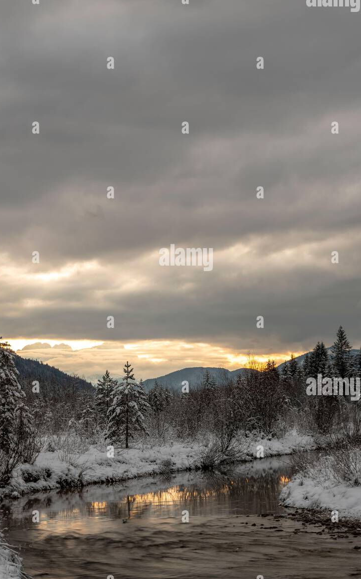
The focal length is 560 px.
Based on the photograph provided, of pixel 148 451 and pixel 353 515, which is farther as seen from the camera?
pixel 148 451

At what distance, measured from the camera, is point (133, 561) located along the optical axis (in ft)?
52.3

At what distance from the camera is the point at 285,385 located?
79.4 m

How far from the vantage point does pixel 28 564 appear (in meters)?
15.5

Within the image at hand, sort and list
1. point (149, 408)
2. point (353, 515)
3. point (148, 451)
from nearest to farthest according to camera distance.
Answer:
point (353, 515), point (148, 451), point (149, 408)

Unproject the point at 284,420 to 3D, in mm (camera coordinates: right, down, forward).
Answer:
(11841, 14990, 63362)

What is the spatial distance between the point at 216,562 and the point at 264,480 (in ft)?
64.5

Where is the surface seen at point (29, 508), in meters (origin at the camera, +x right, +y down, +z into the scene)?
(-6.96, 10.09, 25.78)

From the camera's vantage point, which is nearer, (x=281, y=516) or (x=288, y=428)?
(x=281, y=516)

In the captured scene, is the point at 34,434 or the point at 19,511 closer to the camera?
the point at 19,511

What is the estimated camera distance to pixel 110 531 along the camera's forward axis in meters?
20.3

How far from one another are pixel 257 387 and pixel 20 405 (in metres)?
35.0

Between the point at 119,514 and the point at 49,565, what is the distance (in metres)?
8.77

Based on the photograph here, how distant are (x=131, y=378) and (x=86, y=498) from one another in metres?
15.6

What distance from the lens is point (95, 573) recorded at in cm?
1468

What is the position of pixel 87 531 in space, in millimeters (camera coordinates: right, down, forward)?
(-3376, 8776, 20244)

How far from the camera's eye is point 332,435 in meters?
44.7

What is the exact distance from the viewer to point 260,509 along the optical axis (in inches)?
953

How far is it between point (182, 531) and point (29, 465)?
15.3 metres

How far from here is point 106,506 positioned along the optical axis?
2611 cm

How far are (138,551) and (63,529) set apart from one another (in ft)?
15.5

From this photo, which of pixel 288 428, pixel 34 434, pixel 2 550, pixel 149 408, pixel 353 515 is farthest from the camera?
pixel 288 428

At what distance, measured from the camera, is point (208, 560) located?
616 inches
